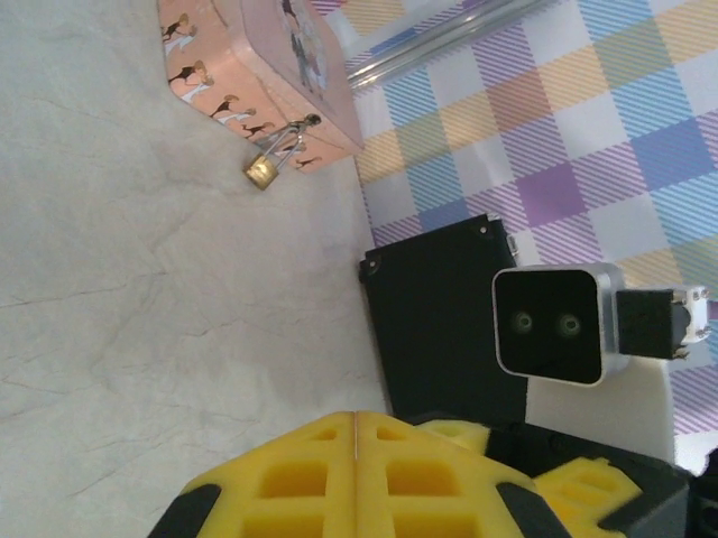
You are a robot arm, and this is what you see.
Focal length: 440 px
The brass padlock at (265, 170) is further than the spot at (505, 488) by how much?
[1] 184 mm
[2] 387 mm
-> 2
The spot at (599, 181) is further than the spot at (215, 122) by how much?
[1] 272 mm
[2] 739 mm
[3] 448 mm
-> 1
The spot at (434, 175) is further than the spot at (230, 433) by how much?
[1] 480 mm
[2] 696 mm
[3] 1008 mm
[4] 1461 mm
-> 1
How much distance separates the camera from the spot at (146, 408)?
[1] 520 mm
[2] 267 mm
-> 2
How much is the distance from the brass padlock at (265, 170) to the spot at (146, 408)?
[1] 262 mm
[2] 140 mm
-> 1
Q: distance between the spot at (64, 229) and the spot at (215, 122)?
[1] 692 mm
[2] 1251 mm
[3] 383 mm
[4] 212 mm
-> 4
